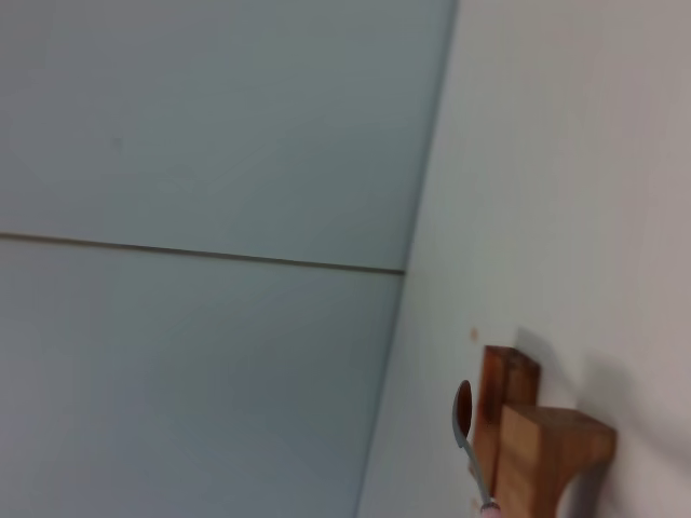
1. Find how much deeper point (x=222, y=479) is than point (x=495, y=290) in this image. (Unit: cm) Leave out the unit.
20.2
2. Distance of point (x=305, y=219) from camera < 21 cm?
No.
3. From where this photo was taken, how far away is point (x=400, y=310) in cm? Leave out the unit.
53.5
